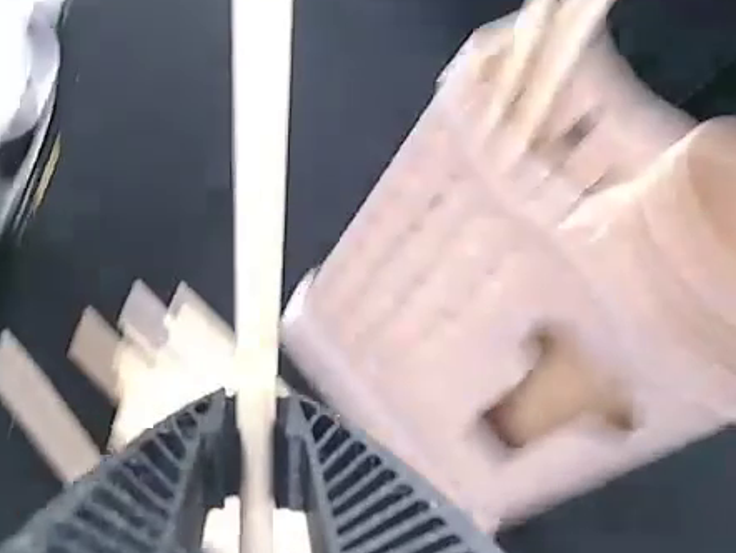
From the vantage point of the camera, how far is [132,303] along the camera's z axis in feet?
1.05

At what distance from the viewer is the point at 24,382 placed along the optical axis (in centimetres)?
28.7

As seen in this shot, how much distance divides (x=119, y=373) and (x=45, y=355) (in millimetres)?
30

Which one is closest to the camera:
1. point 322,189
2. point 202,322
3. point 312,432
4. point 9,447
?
point 312,432

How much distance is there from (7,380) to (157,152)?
13.4 cm

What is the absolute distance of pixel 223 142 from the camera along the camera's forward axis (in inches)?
15.11

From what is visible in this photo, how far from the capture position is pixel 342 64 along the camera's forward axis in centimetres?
45.0

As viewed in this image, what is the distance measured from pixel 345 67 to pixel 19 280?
23.3 centimetres

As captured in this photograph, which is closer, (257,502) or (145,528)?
(145,528)

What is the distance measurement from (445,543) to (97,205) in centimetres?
28.4

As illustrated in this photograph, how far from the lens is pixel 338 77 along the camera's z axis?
0.44 metres

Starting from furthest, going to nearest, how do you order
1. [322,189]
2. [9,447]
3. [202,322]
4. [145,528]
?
[322,189]
[202,322]
[9,447]
[145,528]

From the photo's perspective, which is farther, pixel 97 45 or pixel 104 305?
pixel 97 45

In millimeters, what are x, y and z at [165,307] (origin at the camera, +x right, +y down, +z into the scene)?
(-89, 14, 328)

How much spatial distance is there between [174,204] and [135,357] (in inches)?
3.19

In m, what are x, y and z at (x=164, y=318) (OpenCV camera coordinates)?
(-0.089, 0.019, 0.325)

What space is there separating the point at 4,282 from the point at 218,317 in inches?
3.59

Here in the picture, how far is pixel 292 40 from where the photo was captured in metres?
0.44

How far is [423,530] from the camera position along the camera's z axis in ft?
0.31

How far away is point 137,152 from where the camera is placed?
0.36 m

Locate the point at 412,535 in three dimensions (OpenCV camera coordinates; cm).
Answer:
(0.5, 3.2, 9.5)

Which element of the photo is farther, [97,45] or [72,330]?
[97,45]

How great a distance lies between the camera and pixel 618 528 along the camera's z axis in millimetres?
374
